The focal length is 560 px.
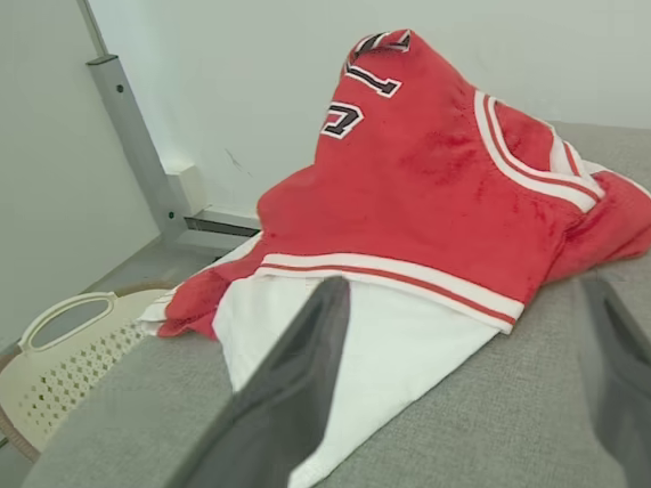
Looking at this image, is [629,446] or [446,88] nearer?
[629,446]

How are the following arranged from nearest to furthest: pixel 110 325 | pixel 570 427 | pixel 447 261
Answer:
pixel 570 427 < pixel 447 261 < pixel 110 325

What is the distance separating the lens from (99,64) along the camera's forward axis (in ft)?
2.98

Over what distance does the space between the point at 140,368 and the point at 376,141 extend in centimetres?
19.3

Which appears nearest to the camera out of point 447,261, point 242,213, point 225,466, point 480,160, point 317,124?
point 225,466

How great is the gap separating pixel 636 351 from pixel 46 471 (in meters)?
0.32

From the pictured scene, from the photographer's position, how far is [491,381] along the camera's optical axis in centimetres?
25.3

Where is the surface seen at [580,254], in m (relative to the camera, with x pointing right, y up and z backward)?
(0.137, -0.005, -0.278)

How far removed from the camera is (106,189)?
0.96 metres

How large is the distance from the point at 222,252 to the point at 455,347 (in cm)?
75.9

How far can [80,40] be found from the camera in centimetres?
89.4

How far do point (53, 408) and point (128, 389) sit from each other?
492mm

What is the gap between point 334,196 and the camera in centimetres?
33.4

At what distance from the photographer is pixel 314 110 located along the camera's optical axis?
0.87 metres

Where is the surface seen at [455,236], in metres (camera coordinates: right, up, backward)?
(0.070, 0.004, -0.293)

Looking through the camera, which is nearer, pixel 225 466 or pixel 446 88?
pixel 225 466

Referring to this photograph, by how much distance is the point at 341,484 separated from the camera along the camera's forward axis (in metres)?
0.24

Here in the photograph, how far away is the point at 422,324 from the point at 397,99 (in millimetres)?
143

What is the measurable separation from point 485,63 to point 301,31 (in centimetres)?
27.6

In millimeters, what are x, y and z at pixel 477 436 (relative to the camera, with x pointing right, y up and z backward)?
(67, -86, -233)

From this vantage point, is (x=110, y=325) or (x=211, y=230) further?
(x=211, y=230)

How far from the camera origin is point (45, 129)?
87.0 centimetres

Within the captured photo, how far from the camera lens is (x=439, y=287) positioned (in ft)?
0.94
